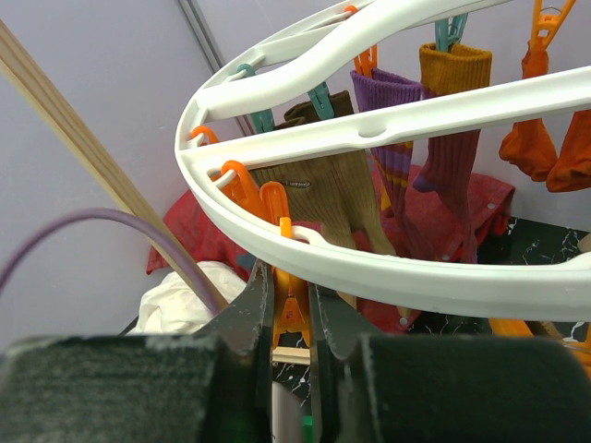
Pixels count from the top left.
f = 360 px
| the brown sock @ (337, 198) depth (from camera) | 37.2 cm. |
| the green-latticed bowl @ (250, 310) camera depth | Not in the image. |
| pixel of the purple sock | (380, 90) |
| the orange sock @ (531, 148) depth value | 34.8 cm. |
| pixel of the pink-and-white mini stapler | No pink-and-white mini stapler in view. |
